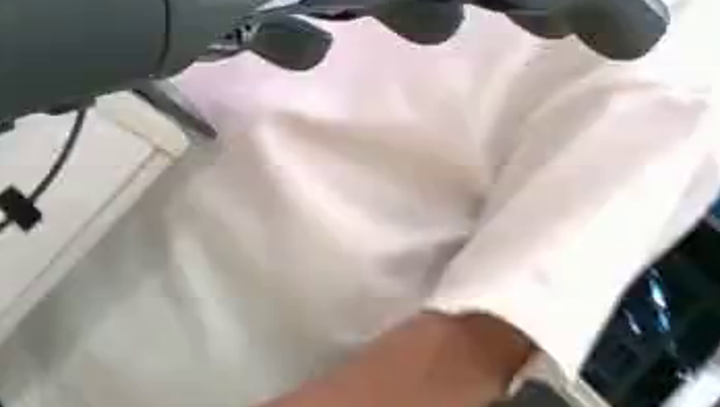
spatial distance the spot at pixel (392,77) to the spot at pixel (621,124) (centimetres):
16.8
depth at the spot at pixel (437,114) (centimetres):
63.5
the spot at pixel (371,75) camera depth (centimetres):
65.3
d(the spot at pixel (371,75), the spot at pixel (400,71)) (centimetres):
2.1
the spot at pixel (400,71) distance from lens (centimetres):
64.8
